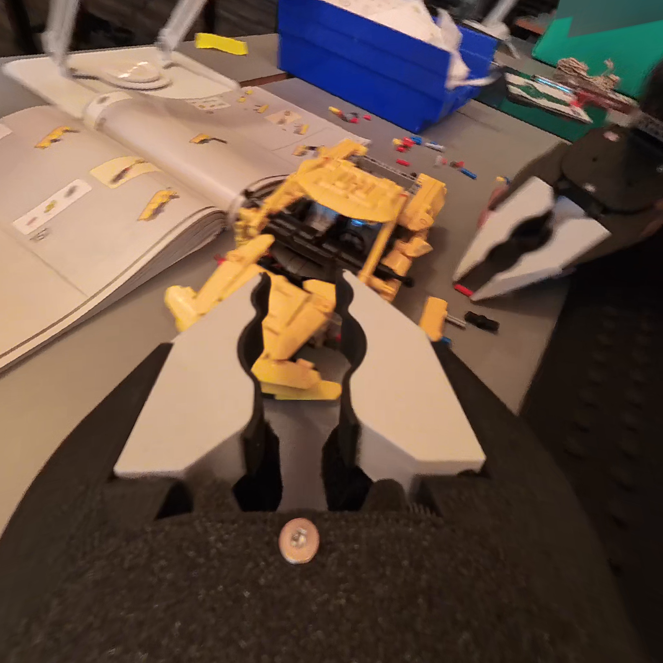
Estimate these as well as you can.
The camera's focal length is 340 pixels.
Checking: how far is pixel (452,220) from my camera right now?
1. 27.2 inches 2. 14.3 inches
2
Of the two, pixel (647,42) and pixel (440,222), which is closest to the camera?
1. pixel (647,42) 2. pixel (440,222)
2
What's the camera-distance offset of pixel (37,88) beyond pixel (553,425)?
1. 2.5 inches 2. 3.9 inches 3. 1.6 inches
2
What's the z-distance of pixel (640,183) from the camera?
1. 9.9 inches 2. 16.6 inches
1
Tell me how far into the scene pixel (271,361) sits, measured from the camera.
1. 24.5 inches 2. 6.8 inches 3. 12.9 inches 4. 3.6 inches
2
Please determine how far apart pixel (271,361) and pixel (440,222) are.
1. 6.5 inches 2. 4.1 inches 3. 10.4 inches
3
